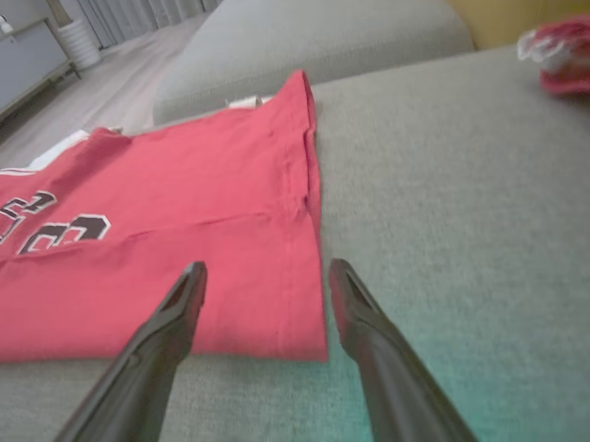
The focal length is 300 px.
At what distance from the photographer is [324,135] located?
0.739ft

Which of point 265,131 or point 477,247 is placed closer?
point 477,247

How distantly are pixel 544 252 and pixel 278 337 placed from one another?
11.4 centimetres

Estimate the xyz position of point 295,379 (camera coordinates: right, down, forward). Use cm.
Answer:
(0.0, 6.0, 11.2)

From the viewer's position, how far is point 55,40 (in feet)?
7.74

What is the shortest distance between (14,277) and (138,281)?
94 millimetres

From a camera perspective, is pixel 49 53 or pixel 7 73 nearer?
pixel 7 73

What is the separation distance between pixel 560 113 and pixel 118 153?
34.0cm

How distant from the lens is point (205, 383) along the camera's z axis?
115 millimetres

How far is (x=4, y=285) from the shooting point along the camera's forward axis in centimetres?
16.5

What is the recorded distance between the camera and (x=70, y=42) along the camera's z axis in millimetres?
2613

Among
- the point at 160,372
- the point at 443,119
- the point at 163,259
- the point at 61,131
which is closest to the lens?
the point at 160,372

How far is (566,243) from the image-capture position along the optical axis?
0.13 m

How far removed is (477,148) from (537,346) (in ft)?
0.38

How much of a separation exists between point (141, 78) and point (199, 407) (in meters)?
2.38

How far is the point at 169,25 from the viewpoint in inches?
129.28

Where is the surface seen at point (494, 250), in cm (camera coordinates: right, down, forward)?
(8.4, 1.3, 13.5)

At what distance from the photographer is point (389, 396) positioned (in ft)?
0.21

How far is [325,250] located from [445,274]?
52 mm

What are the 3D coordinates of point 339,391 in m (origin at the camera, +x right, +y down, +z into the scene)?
(0.016, 0.062, 0.107)

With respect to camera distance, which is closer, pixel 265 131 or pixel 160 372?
pixel 160 372

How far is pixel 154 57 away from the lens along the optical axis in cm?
238.6

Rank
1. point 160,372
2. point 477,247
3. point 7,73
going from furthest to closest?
point 7,73 > point 477,247 > point 160,372
